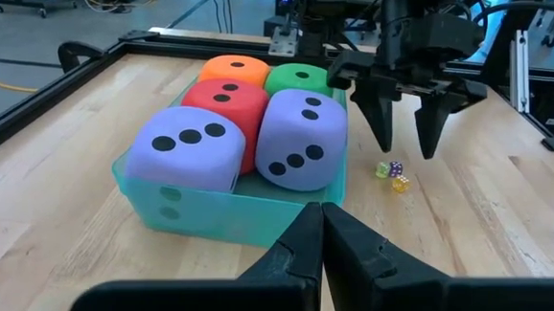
red die (x, y): (225, 98)
the green die at (298, 78) observed depth: 371 mm
distance between the point at (76, 2) and the point at (296, 195): 4838 mm
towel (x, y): No towel in view
